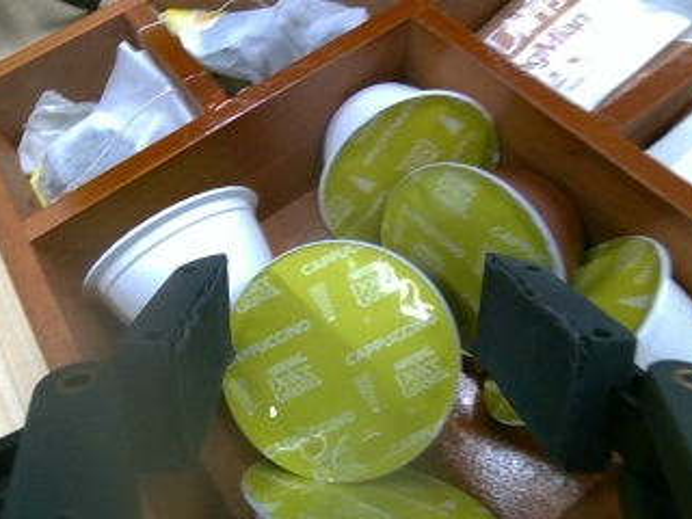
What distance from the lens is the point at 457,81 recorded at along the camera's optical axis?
0.14 m

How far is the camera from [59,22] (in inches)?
8.82

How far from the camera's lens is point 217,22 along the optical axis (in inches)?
5.50

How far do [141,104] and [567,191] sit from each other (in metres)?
0.12

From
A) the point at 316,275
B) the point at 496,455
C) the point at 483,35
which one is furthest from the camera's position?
the point at 483,35

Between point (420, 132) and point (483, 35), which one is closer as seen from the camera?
point (420, 132)

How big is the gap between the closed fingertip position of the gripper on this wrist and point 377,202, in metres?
0.03

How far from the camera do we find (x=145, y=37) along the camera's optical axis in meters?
0.14

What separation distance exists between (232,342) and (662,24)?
0.477 feet

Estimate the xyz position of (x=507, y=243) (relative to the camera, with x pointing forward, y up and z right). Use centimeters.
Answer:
(10.2, 0.3, 3.4)

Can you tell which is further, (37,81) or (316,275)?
(37,81)

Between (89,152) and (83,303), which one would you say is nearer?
(83,303)

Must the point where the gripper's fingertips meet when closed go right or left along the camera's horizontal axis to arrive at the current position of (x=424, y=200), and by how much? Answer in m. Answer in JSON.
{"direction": "right", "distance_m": 0.019}

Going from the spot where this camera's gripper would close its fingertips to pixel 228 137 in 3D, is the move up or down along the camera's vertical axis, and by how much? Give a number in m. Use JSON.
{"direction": "up", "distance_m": 0.039}

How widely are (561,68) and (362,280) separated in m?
0.09

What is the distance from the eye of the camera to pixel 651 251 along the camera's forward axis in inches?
4.19

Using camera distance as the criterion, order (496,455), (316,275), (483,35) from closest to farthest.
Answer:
(316,275)
(496,455)
(483,35)

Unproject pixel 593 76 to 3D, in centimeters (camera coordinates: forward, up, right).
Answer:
(14.0, 5.3, 7.1)

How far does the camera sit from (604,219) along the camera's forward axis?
0.12 m

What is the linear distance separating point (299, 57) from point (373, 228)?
0.187 feet

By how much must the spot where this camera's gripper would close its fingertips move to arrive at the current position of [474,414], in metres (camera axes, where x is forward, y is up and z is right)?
(0.021, -0.037, 0.034)

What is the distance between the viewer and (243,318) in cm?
9.2

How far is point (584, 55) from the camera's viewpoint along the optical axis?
0.14 m

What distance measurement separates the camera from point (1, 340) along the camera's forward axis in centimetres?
15.0

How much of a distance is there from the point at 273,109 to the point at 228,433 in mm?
91

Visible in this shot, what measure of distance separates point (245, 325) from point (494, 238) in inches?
2.32

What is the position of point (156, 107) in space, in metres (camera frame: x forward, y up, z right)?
(0.134, 0.045, -0.055)
